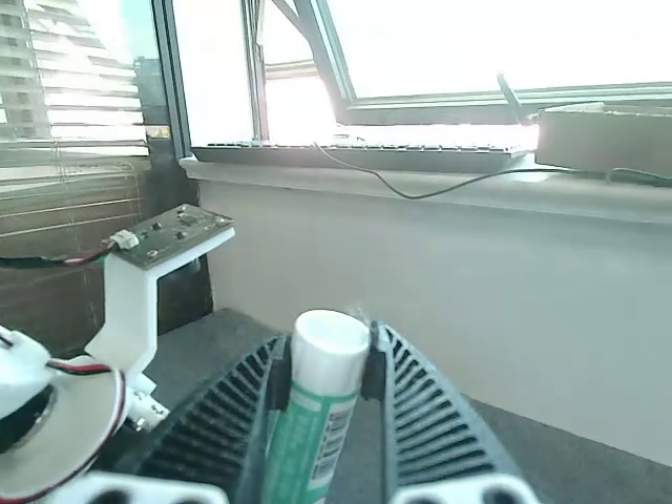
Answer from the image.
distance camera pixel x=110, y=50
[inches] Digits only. 25.2
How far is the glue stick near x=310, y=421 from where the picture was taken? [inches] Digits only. 4.9
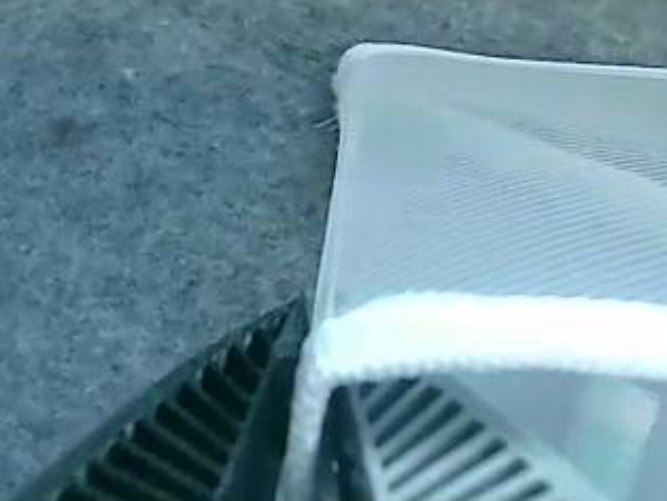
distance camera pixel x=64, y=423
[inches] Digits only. 10.5
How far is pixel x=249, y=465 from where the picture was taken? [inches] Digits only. 4.4
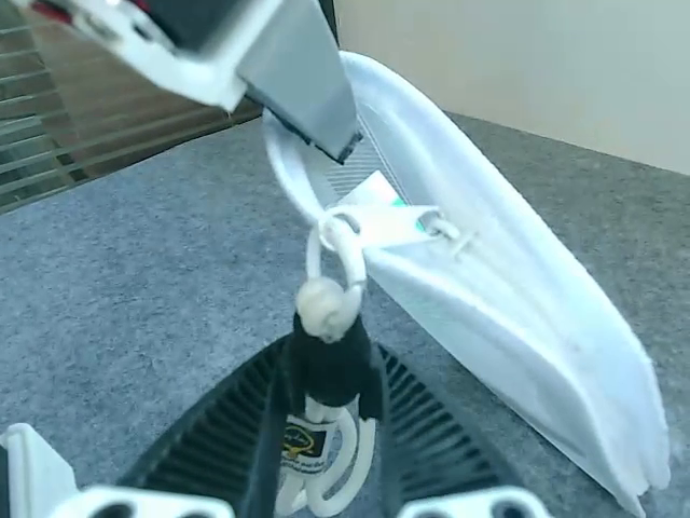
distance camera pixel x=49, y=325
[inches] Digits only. 14.4
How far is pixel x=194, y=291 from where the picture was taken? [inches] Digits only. 14.9
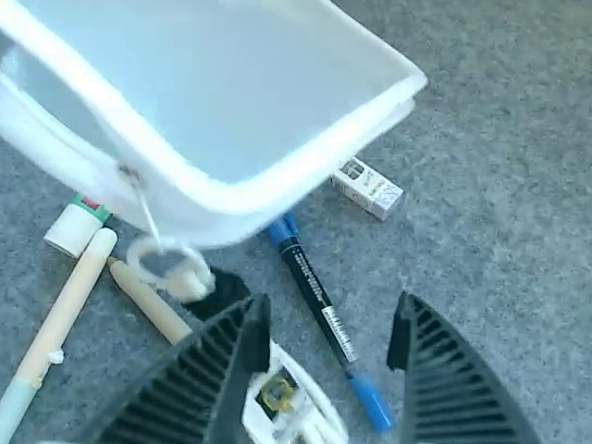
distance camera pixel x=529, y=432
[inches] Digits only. 3.2
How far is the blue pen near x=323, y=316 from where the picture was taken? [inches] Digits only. 9.0
